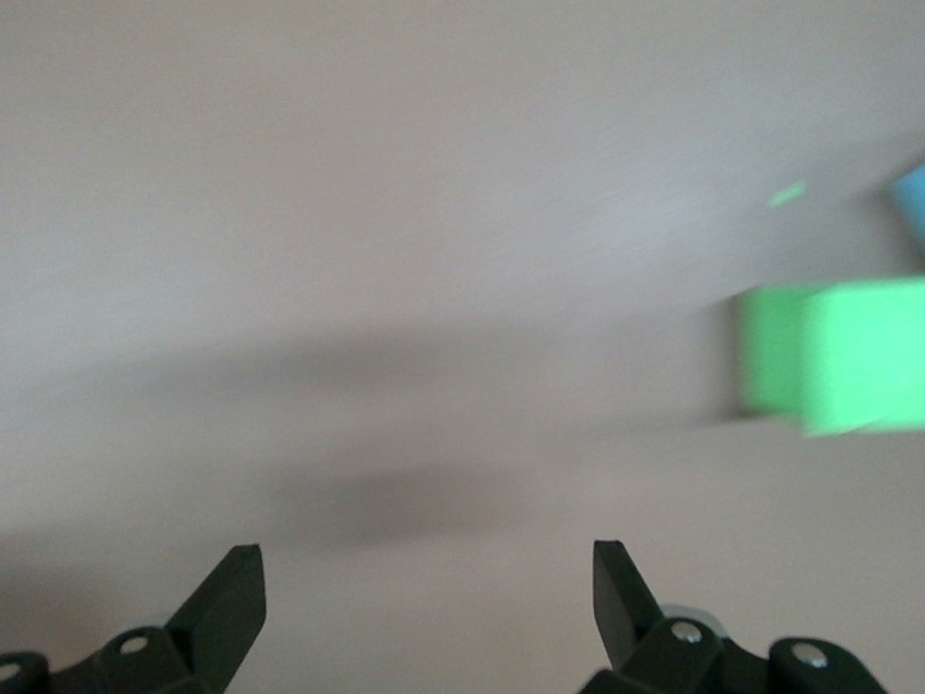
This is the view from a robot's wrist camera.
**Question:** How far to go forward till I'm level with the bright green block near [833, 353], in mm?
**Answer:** ~67 mm.

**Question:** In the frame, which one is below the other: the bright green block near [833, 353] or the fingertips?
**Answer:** The fingertips.

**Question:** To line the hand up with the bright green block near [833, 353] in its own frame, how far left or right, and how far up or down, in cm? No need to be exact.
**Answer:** 16 cm to the right / 5 cm up.

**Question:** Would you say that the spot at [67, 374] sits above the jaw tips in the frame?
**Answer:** Yes.

